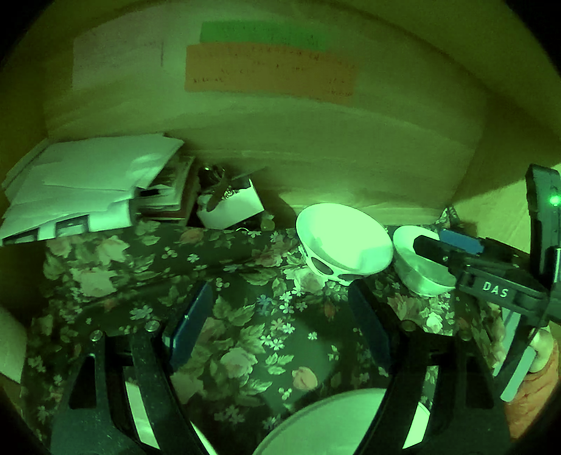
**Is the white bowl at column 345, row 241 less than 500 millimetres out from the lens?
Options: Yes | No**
Yes

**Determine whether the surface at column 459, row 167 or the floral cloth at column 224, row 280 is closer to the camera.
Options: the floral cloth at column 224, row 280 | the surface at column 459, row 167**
the floral cloth at column 224, row 280

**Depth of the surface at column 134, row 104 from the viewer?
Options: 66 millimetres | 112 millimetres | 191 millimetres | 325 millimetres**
191 millimetres

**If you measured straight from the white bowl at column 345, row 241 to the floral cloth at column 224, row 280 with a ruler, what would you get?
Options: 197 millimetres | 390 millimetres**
197 millimetres

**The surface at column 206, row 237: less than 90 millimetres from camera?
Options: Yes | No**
No

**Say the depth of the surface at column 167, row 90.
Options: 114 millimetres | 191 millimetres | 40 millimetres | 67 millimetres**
191 millimetres

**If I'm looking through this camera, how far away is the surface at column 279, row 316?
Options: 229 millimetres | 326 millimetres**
229 millimetres

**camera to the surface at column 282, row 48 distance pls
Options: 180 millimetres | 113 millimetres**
180 millimetres

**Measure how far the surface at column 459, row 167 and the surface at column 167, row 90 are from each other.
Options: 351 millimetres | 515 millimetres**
515 millimetres

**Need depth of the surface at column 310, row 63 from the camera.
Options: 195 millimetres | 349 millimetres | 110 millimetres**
195 millimetres

